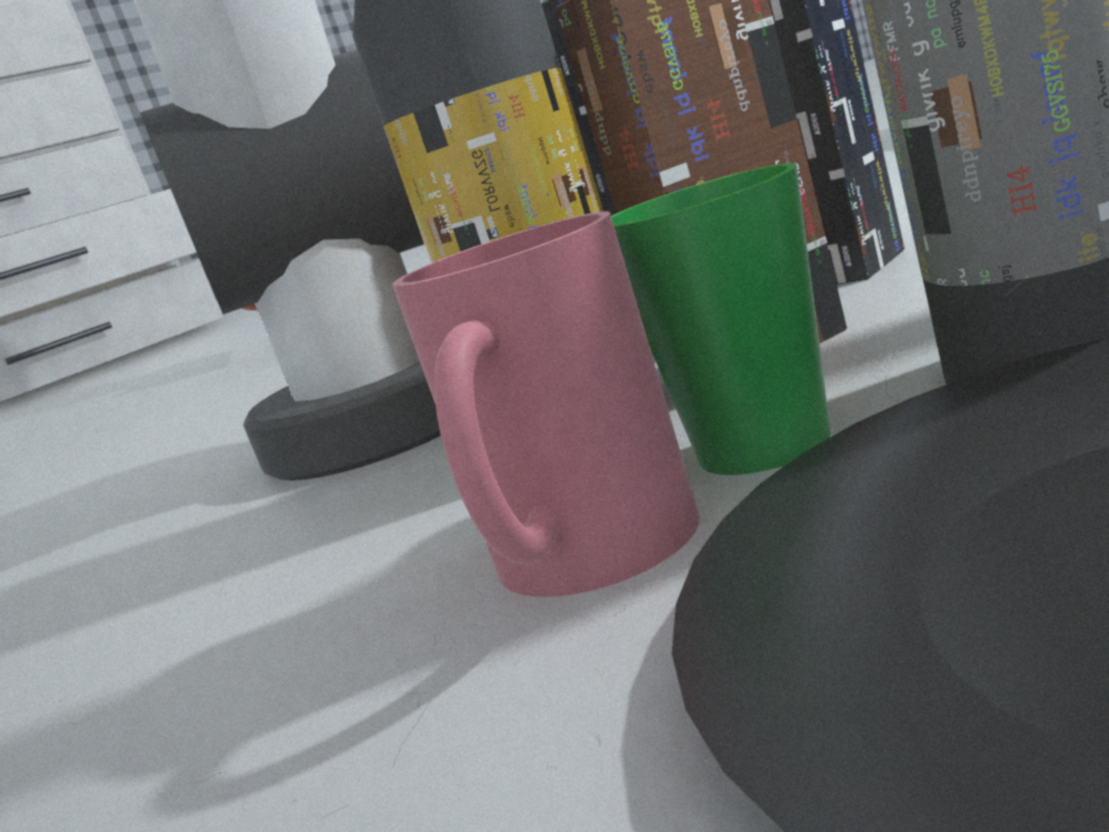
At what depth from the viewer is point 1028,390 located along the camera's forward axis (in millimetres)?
301

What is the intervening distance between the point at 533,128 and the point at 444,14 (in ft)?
0.170

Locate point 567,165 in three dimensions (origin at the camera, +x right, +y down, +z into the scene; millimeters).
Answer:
(5, -99, 395)

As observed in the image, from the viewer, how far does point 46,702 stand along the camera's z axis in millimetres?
345

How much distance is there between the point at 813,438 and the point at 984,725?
169mm

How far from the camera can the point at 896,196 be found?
783 mm

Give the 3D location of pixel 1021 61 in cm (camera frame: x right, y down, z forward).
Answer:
(13.7, -10.4, 29.4)

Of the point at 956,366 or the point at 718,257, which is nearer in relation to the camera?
the point at 718,257

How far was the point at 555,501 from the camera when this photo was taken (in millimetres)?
287

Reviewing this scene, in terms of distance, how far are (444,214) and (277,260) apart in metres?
0.146

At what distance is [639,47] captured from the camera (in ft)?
1.318

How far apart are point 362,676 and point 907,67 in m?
0.250

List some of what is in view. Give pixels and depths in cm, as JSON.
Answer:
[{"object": "mug", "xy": [552, 407], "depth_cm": 27.9}]

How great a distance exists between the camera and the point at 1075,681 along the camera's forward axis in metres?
0.186

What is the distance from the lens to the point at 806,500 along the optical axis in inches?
10.85

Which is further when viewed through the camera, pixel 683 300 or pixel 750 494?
pixel 683 300

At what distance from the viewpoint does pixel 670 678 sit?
0.238 meters

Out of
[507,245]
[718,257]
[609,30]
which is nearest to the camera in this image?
[718,257]
